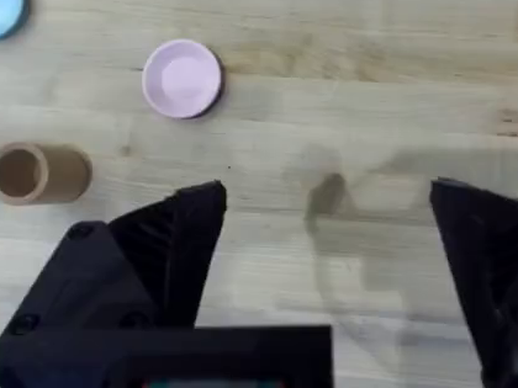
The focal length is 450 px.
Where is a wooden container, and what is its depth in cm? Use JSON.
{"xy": [40, 175], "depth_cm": 44.3}
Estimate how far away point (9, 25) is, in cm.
46.6
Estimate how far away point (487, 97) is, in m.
0.432
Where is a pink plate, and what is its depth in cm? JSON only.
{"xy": [181, 78], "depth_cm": 45.4}
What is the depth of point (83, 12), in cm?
47.1
